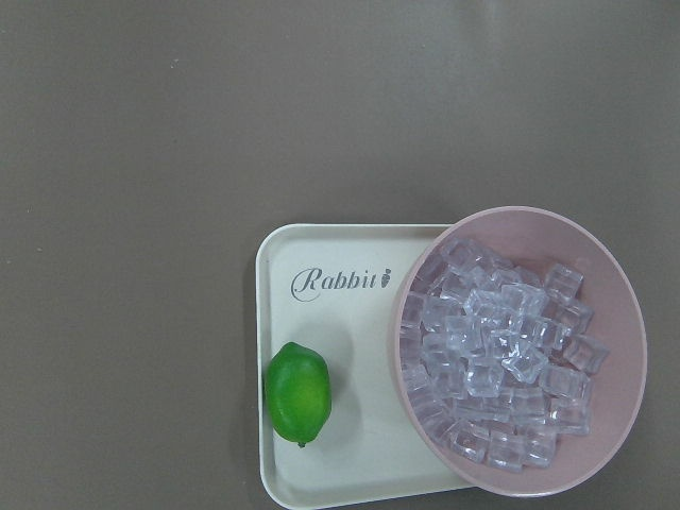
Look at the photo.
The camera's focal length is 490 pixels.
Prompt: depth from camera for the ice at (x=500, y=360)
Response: 37.1 centimetres

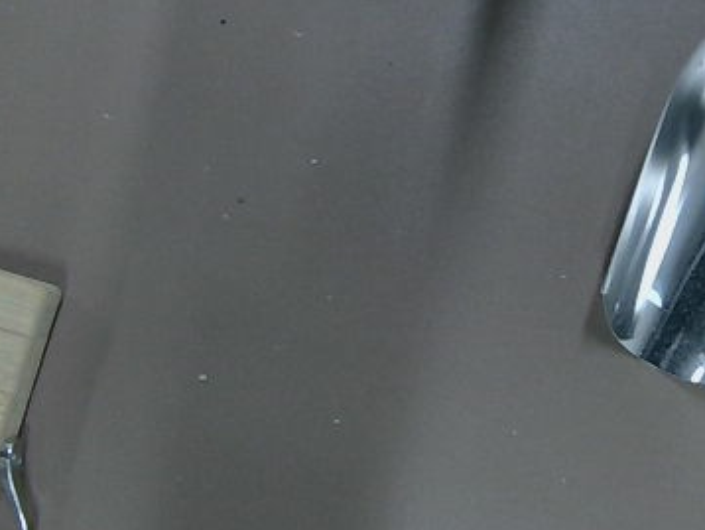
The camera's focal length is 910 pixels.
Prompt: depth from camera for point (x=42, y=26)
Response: 38.4 centimetres

